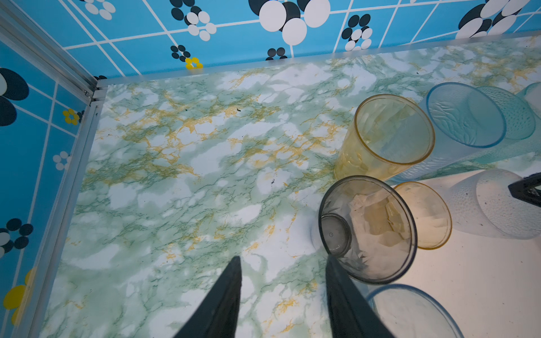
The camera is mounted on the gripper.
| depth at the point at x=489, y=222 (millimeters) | 220 |
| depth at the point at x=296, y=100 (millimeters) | 390 |
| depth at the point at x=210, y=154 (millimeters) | 341 |
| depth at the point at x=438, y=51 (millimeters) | 449 |
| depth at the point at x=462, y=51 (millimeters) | 448 |
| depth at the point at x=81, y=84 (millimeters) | 406 |
